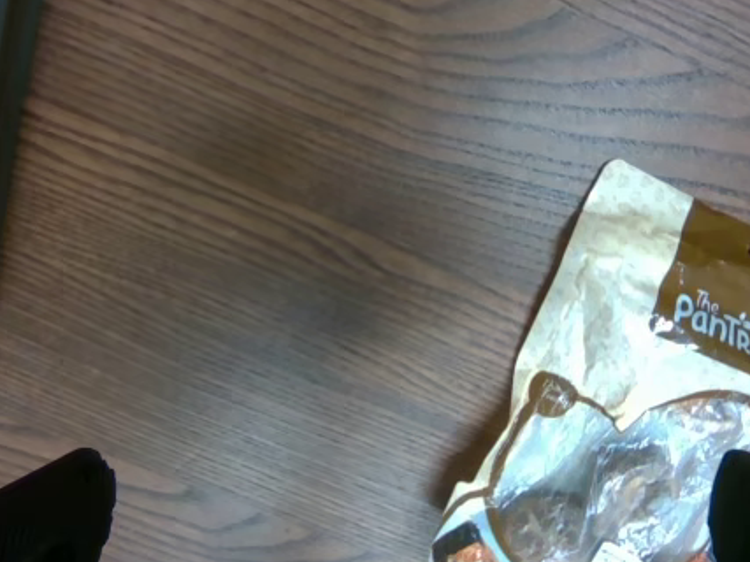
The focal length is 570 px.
The beige snack pouch, relative to the gripper: left side or right side? Answer: right
After going 320 millimetres forward, am I still short of the beige snack pouch? Answer: no
